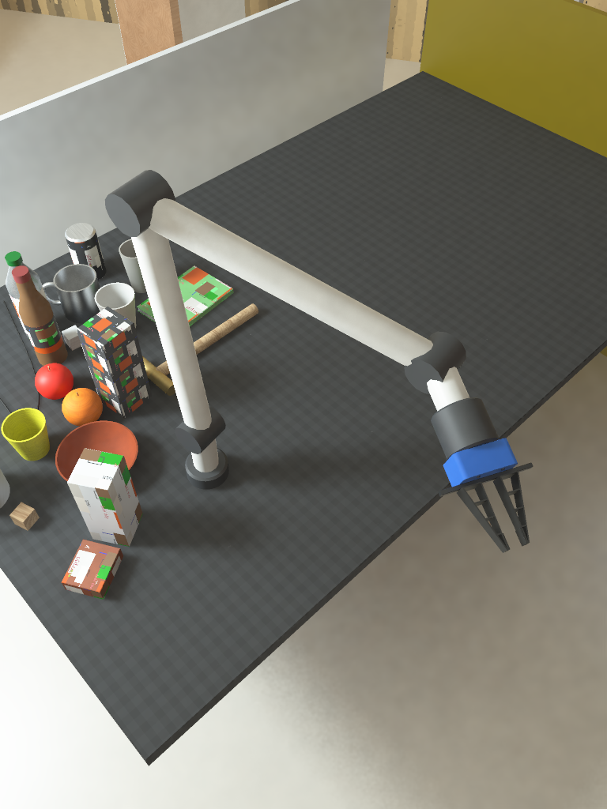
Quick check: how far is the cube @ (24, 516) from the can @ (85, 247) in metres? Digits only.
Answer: 0.6
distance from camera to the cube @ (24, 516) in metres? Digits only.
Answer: 1.2
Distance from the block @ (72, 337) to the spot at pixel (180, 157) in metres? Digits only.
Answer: 0.8
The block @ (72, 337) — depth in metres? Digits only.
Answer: 1.5
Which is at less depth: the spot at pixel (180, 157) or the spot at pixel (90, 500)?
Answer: spot at pixel (90, 500)
